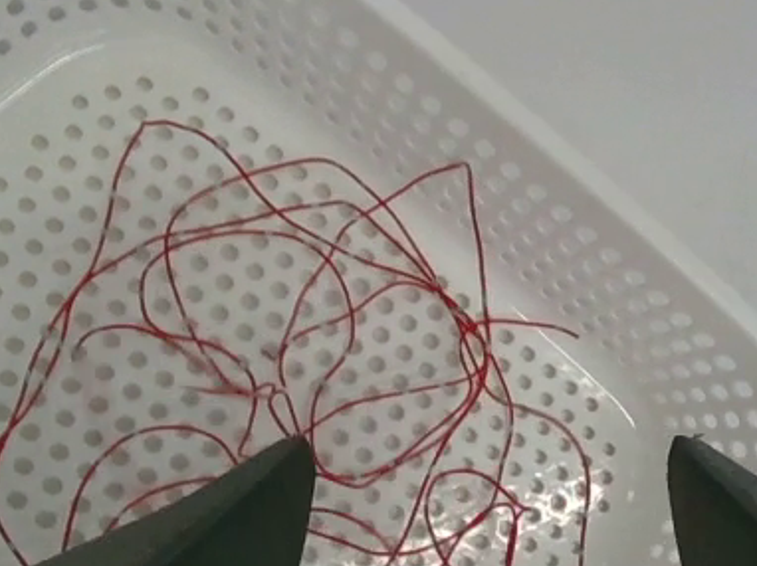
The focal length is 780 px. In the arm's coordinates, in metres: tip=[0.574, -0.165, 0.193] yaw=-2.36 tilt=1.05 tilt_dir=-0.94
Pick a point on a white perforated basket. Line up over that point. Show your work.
White perforated basket: at (40, 16)
Where the gripper would land: (390, 469)
Gap right in the image ≈ -0.131 m
Gap up in the image ≈ 0.159 m
Image right, in the arm's axes = (cos(yaw), sin(yaw)) = (cos(-2.36), sin(-2.36)) = (-0.710, -0.704)
Image up, in the arm's axes = (-sin(yaw), cos(yaw)) = (0.704, -0.710)
Move = gap right · image right + gap up · image up = -0.131 · (-0.710, -0.704) + 0.159 · (0.704, -0.710) = (0.205, -0.021) m
New position = tip + move = (0.574, -0.165) + (0.205, -0.021) = (0.779, -0.186) m
Length of the move = √(0.205² + (-0.021)²) = 0.206 m
Lined up already (within 0.02 m)? 0.206 ≥ 0.02, so no
